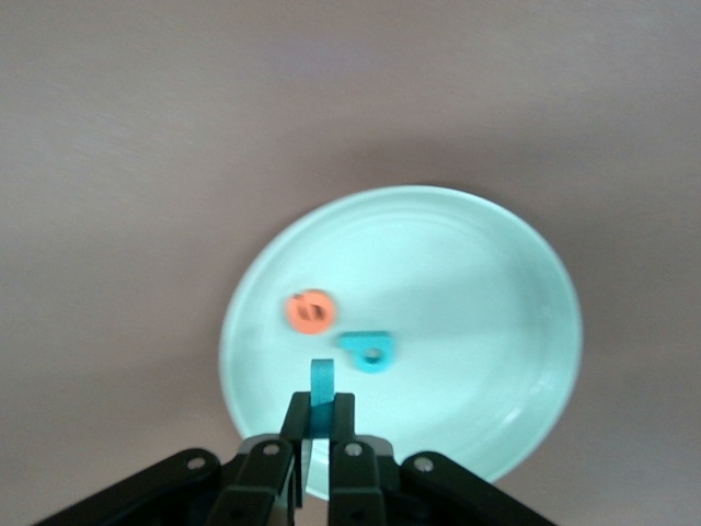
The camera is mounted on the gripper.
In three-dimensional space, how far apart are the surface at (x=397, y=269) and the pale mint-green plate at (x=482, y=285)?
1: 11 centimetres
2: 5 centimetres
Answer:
2: 5 centimetres
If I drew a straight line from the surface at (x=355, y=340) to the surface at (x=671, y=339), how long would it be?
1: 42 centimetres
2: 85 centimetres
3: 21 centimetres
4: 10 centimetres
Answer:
3: 21 centimetres
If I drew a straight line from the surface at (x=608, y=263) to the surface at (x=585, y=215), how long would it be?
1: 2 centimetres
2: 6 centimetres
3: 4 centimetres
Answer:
3: 4 centimetres
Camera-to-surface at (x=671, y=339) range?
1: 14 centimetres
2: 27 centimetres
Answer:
2: 27 centimetres
